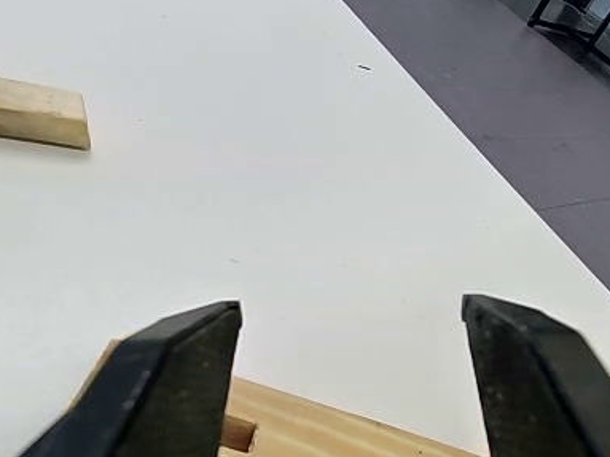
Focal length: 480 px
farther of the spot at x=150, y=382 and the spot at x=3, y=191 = spot at x=3, y=191
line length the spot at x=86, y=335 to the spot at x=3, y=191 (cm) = 9.6
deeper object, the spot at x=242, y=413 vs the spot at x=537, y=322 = spot at x=242, y=413
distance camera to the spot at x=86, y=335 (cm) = 21.8
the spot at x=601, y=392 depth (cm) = 5.8
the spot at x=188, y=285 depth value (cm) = 24.9
